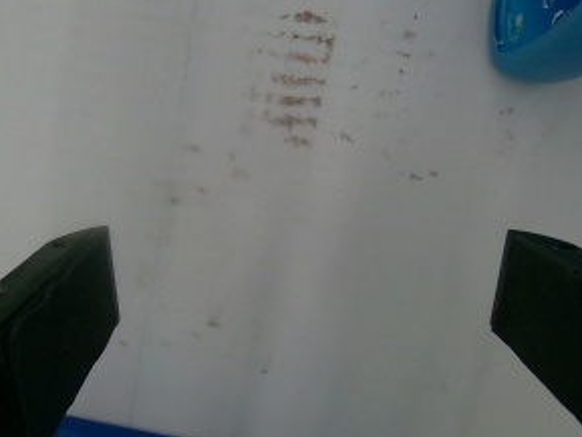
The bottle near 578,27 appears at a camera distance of 0.180 m.
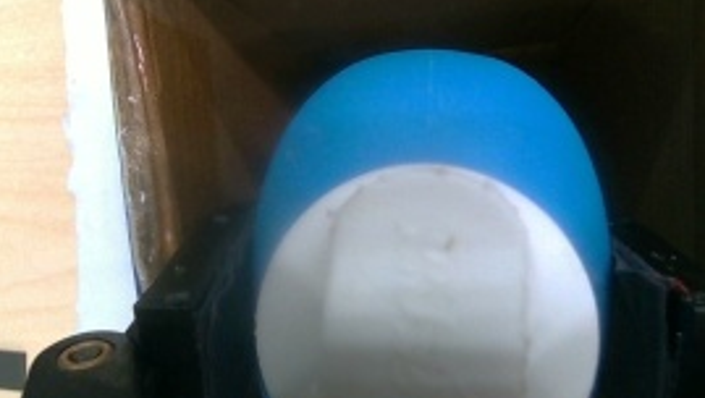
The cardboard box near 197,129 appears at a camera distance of 0.110 m.
